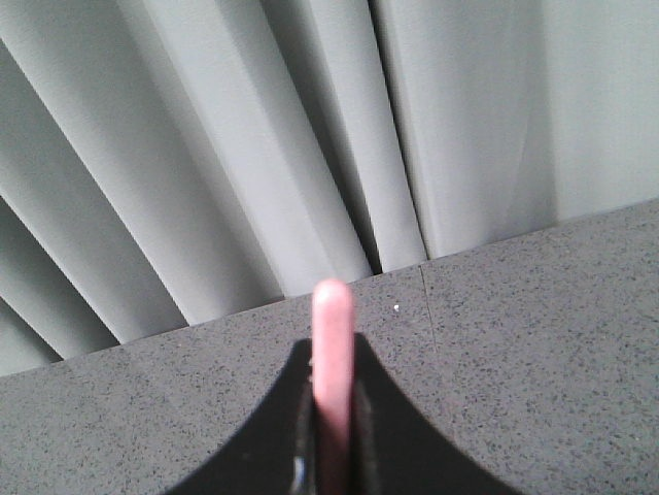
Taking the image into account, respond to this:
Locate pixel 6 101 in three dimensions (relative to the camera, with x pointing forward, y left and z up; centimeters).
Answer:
(39.9, 25.6, 10.6)

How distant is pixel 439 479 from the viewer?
62 millimetres

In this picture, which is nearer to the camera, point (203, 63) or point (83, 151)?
point (203, 63)

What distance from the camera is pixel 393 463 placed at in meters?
0.066

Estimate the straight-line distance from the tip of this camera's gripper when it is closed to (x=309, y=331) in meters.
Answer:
0.306

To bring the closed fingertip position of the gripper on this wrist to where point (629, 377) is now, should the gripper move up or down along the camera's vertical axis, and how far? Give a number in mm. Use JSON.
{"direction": "down", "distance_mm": 48}

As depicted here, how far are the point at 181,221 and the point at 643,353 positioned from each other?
14.03 inches

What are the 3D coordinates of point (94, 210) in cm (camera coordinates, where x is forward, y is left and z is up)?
(45.8, 21.5, 2.3)

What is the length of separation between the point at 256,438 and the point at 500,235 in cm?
40.5

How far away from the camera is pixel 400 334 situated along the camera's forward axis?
0.382 metres

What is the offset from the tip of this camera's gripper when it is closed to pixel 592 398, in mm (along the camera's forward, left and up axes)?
(169, -145, -59)

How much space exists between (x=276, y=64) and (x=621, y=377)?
0.303m

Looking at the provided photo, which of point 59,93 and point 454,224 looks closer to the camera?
point 59,93

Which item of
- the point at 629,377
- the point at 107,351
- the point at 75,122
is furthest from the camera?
the point at 107,351

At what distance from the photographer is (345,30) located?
0.342m

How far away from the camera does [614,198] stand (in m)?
0.432

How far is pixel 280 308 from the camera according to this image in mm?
461

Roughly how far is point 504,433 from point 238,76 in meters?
0.289

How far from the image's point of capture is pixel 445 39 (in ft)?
1.144

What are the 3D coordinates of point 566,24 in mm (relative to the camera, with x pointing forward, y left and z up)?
(371, -170, 155)

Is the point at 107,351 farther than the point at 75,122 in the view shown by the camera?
Yes

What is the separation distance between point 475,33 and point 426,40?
3.9 cm

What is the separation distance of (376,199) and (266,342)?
0.502ft

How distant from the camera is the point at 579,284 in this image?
0.360 meters

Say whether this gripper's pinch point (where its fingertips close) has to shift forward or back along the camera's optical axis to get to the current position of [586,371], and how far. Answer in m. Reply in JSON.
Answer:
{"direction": "forward", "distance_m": 0.184}

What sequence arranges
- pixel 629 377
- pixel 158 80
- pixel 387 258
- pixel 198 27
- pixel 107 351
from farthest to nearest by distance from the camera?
pixel 107 351
pixel 387 258
pixel 158 80
pixel 198 27
pixel 629 377

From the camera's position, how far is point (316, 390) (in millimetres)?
88
